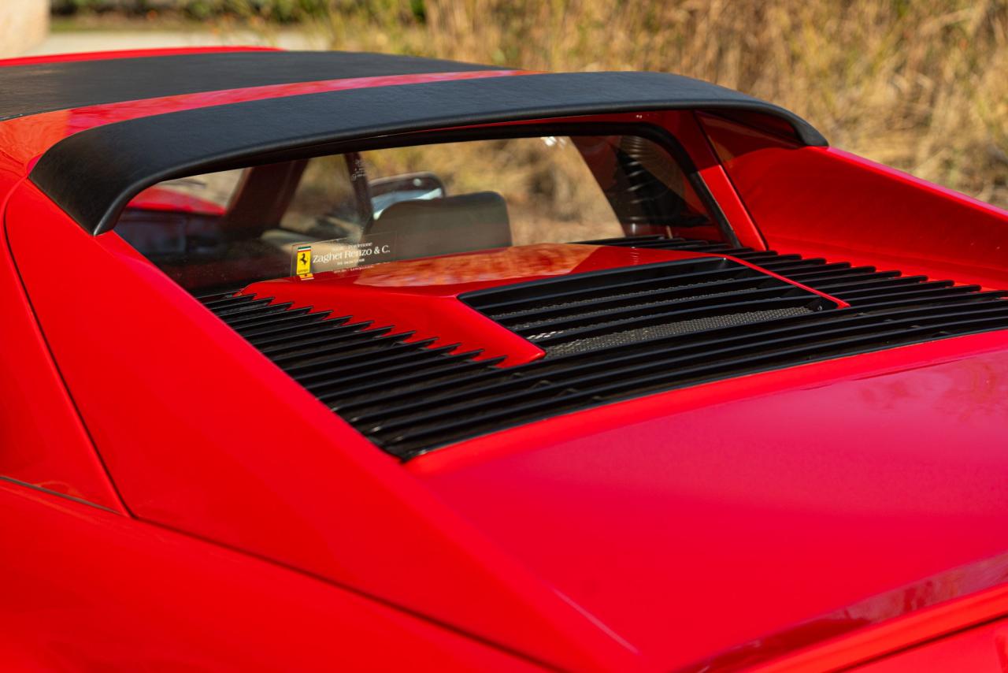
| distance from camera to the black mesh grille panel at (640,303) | 2.48 m |
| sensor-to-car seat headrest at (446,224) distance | 2.90 m |
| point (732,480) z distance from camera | 1.96 m |
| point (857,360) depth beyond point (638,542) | 0.39 m |
